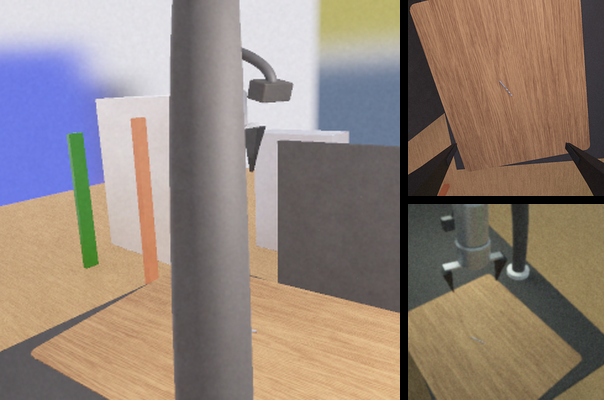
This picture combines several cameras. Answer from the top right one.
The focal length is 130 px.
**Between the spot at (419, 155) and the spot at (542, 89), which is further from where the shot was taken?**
the spot at (419, 155)

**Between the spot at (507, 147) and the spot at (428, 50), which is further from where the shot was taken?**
the spot at (507, 147)

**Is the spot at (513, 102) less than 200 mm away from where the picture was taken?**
nope

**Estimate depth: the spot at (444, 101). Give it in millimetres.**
~364 mm

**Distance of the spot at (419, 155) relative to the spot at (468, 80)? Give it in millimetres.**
~1411 mm

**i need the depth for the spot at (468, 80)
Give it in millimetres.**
~351 mm

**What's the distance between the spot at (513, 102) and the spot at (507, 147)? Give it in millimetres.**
~144 mm

